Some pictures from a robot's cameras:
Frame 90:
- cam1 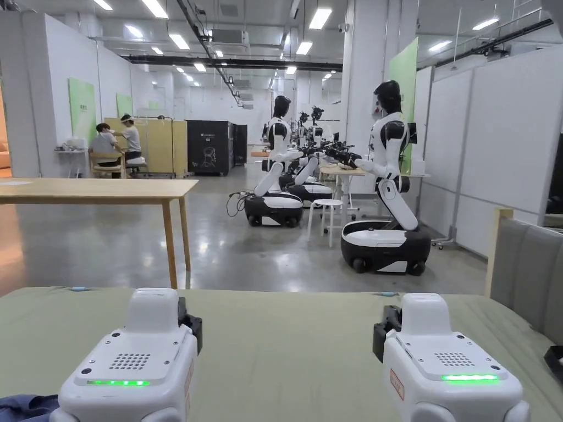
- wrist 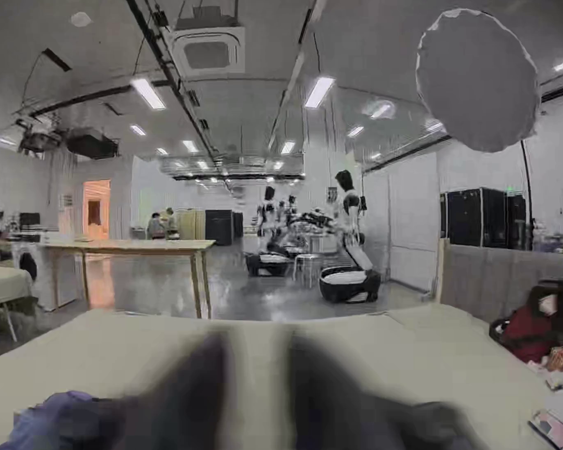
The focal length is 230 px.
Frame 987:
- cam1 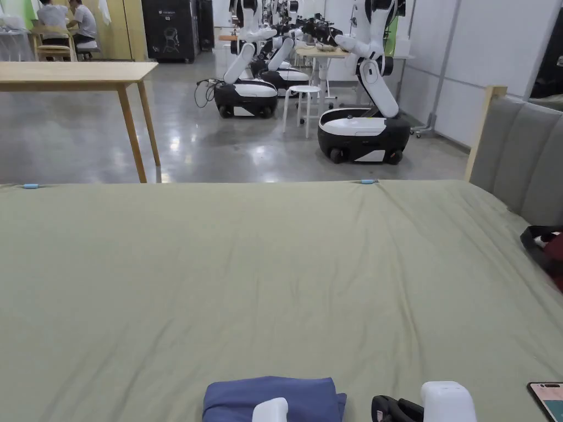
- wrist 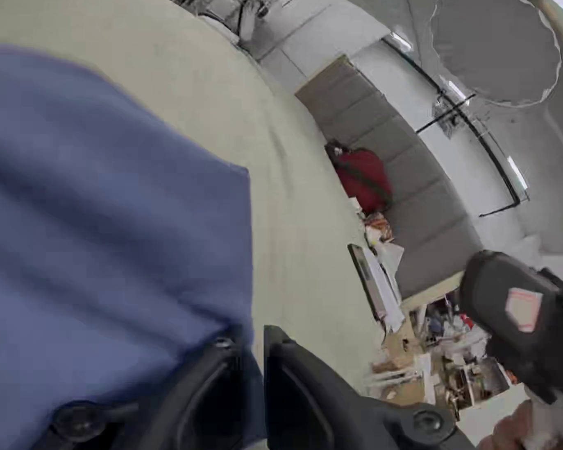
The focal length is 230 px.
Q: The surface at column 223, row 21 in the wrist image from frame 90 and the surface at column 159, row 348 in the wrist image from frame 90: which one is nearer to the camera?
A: the surface at column 159, row 348 in the wrist image from frame 90
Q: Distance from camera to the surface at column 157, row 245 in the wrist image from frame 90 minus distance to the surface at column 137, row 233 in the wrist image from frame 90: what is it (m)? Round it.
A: -4.3m
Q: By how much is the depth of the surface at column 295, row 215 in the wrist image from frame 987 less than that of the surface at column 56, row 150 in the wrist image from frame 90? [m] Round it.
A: 4.3m
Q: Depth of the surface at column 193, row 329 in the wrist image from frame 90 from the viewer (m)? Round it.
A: 0.9m
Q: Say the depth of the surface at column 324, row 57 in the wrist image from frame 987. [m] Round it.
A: 2.3m
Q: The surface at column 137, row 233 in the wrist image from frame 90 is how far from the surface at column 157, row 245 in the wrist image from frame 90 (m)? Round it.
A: 5.4m
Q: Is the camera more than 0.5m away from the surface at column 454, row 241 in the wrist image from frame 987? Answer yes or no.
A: yes
